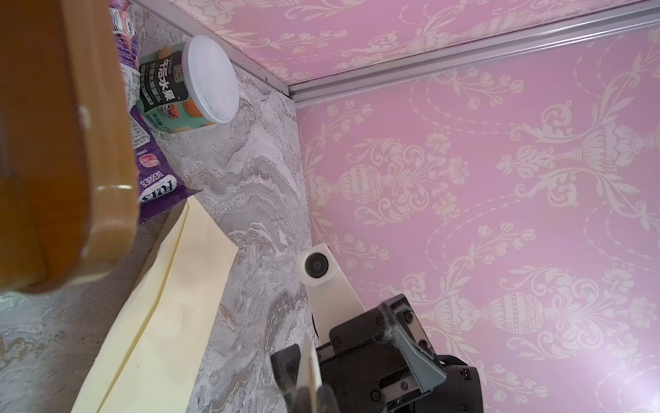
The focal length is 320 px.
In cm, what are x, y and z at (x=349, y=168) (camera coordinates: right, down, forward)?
(4.1, -7.7, 71.3)

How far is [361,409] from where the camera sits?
22.9 centimetres

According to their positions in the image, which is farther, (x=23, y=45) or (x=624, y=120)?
(x=624, y=120)

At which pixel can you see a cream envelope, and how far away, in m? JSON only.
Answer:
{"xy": [159, 335], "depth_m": 0.268}

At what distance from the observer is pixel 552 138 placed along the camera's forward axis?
0.614 meters

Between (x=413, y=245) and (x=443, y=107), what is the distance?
270 millimetres

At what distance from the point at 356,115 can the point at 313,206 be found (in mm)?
211

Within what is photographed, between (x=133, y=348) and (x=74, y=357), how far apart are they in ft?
0.149

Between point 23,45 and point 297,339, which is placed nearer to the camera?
point 23,45

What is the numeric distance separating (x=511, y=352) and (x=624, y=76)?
510mm

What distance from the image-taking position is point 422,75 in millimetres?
660

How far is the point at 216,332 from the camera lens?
0.347 meters

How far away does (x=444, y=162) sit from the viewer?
0.664 metres

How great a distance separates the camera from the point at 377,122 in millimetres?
691

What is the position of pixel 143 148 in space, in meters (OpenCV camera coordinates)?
(-0.152, -0.044, 0.253)

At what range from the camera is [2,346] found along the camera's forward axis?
16.8 centimetres

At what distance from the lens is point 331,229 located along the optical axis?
0.734 meters

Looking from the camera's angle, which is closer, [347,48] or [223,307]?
[223,307]
